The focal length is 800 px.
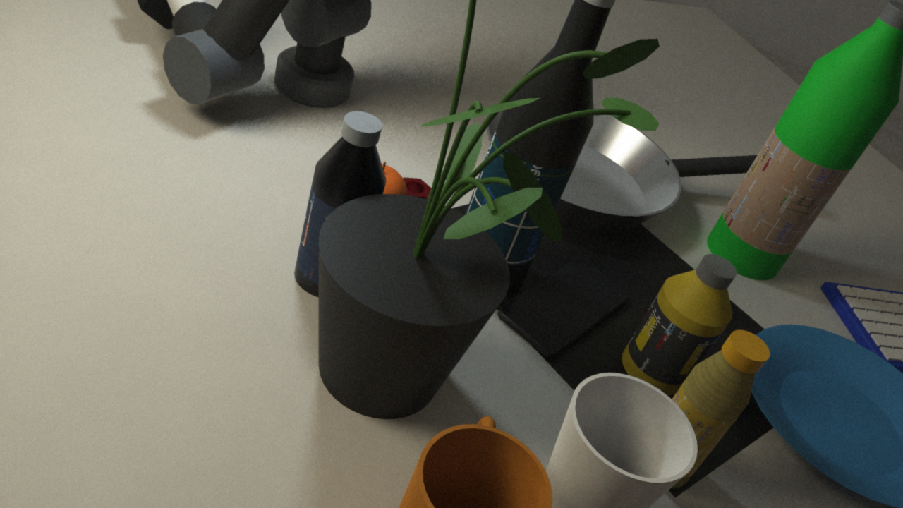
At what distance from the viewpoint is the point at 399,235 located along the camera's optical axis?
585mm

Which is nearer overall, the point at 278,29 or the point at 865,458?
the point at 865,458

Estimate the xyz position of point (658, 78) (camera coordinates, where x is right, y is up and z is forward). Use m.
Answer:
(0.330, 0.280, 1.276)

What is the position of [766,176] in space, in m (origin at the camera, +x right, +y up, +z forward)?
(0.334, 0.082, 0.848)

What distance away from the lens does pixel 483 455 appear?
0.506 metres

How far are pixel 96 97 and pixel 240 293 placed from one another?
31.4 cm

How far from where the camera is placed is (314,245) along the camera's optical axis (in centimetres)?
66.5

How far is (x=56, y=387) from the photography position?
55.8cm

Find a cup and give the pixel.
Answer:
[624,439]

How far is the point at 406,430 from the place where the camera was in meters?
0.613

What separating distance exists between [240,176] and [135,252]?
0.151m

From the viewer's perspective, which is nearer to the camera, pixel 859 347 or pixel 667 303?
pixel 667 303

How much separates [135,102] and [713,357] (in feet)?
2.061

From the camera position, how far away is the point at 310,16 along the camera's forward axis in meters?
0.865

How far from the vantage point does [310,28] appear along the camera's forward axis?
87.2 centimetres

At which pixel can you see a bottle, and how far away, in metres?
[681,325], 0.671 metres

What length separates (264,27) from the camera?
807 millimetres

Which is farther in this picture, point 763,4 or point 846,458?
point 763,4

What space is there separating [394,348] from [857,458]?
45.9 centimetres
